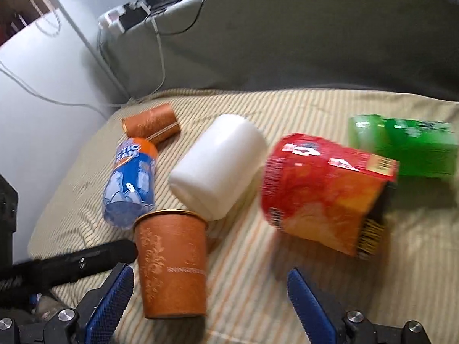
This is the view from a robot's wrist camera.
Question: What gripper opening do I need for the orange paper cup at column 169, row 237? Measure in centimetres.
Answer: 5.6cm

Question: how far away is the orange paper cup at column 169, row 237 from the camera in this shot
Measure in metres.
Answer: 0.182m

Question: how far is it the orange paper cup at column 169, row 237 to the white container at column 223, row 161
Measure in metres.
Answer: 0.085m

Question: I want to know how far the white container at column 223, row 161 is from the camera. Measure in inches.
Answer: 8.5in

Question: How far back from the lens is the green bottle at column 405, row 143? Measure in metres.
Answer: 0.147m

